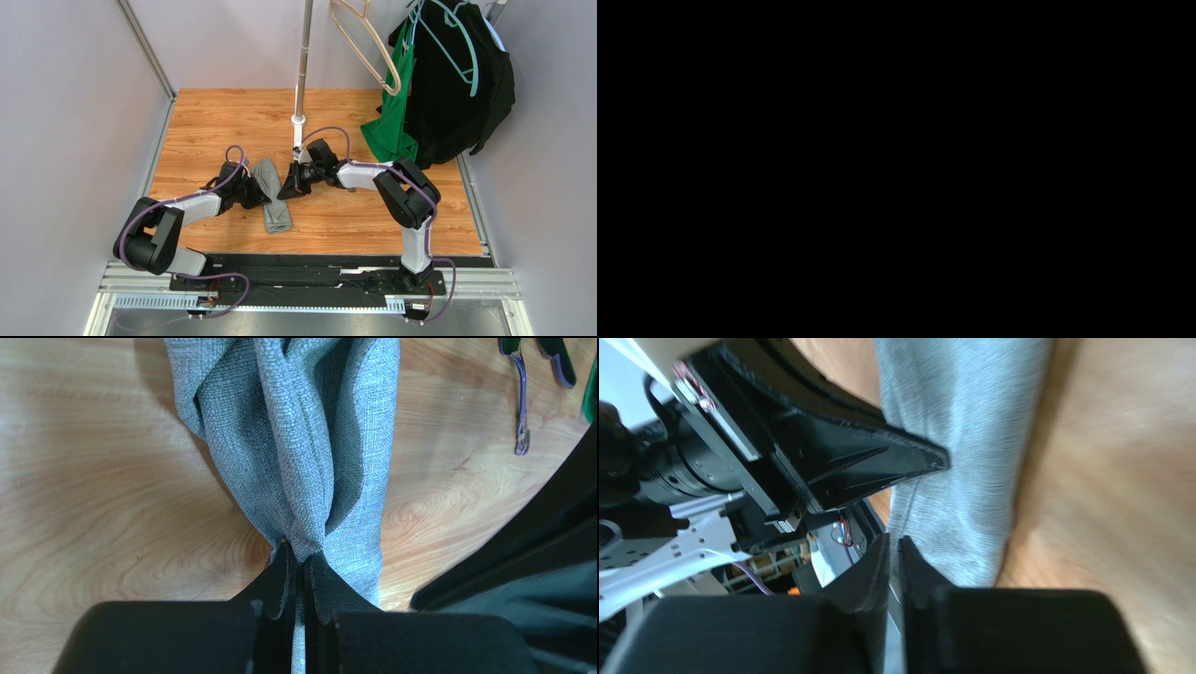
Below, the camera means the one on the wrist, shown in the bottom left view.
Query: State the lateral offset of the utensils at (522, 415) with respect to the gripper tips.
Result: Right: 19.7 cm.
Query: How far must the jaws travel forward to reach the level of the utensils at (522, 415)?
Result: 15.8 cm.
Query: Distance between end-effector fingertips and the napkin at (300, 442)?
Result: 6.3 cm.
